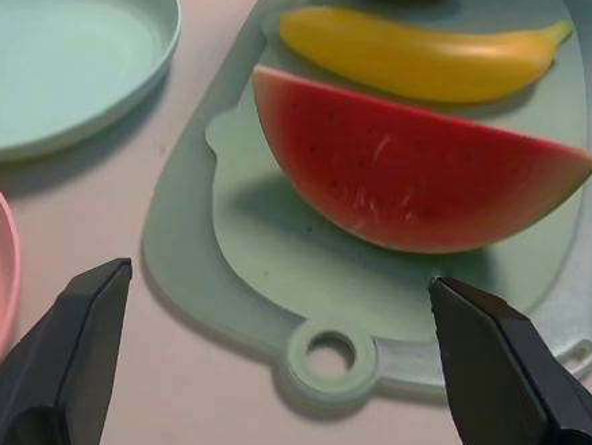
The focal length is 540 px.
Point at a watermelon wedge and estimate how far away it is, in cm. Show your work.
Pixel: (412, 180)
Endpoints: (268, 142), (546, 214)
Size in the image = √((546 − 268)² + (214 − 142)²) = 287 px
True size ≈ 10.3 cm
Depth = focal length × true size ÷ size in the image = 540 × 10.3 ÷ 287 = 19.4 cm
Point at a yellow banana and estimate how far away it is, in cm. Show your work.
Pixel: (403, 60)
Endpoints: (421, 99), (425, 29)
Size in the image = √((425 − 421)² + (99 − 29)²) = 70 px
True size ≈ 3.5 cm
Depth = focal length × true size ÷ size in the image = 540 × 3.5 ÷ 70 = 27.0 cm
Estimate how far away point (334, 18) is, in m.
0.282
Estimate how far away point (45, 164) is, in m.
0.286
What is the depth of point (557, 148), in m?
0.158
